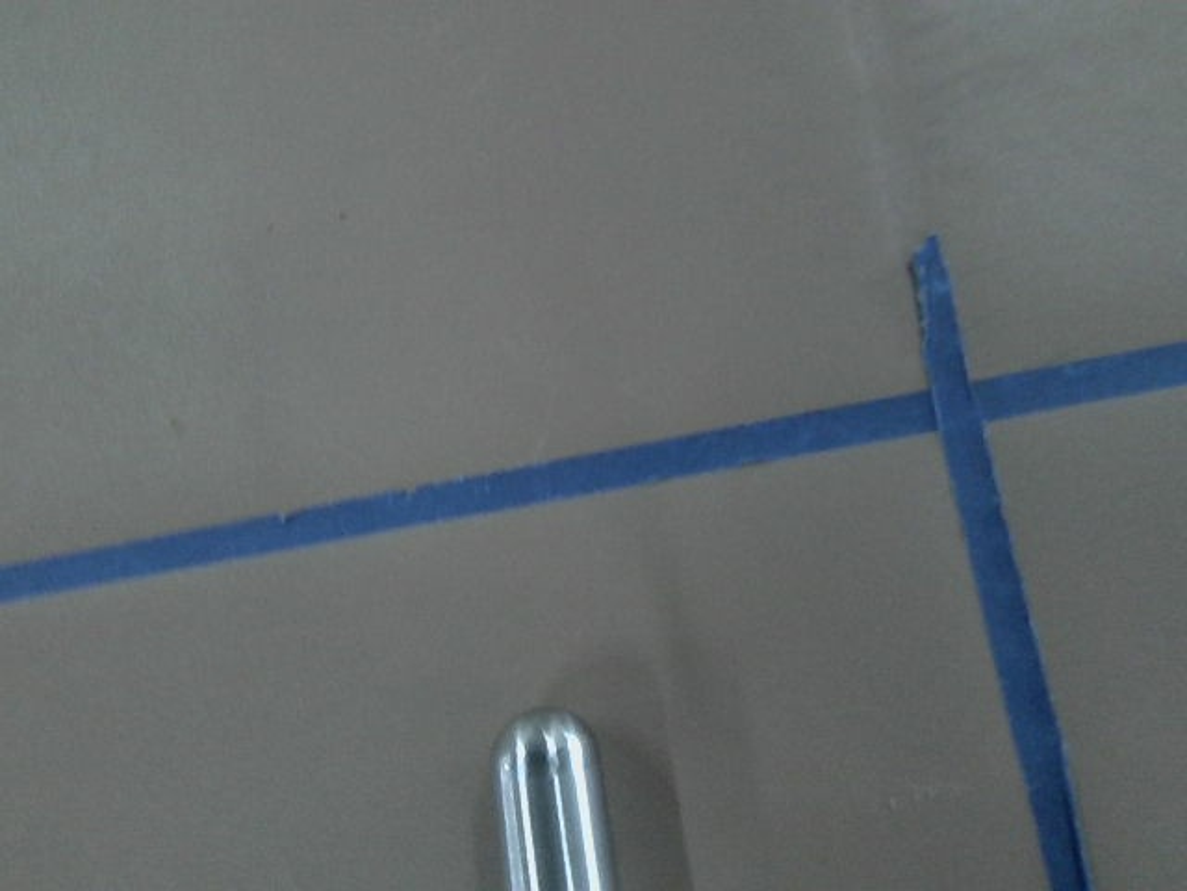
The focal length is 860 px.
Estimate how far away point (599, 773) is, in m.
0.20
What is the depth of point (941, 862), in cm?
18.4
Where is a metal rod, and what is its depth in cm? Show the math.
Location: (549, 797)
Edges: (499, 811), (604, 796)
Span in the image = √((604 − 499)² + (811 − 796)²) = 106 px
Actual span ≈ 2.5 cm
Depth = focal length × actual span / span in the image = 860 × 2.5 / 106 = 20.3 cm
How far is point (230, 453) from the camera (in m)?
0.23
